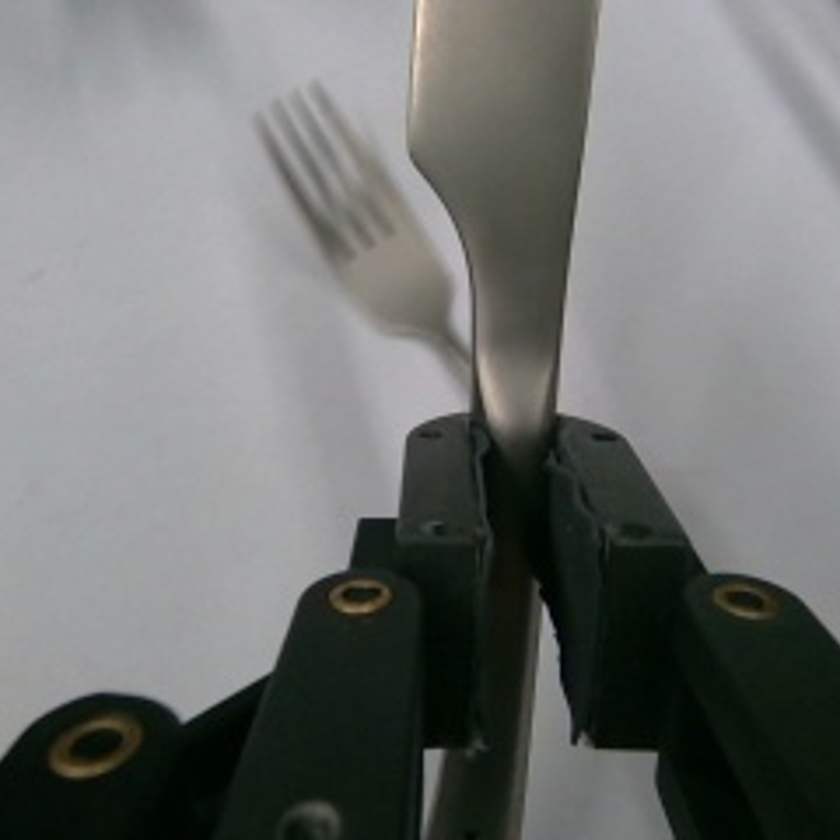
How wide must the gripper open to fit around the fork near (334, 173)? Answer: 2.4 cm
